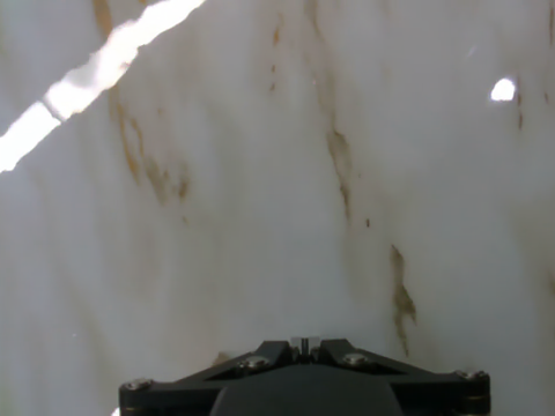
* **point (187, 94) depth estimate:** 0.28 metres
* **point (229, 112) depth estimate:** 0.28 metres
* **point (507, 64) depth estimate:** 0.27 metres
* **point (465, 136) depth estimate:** 0.27 metres
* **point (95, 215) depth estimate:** 0.28 metres
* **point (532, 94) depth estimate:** 0.27 metres
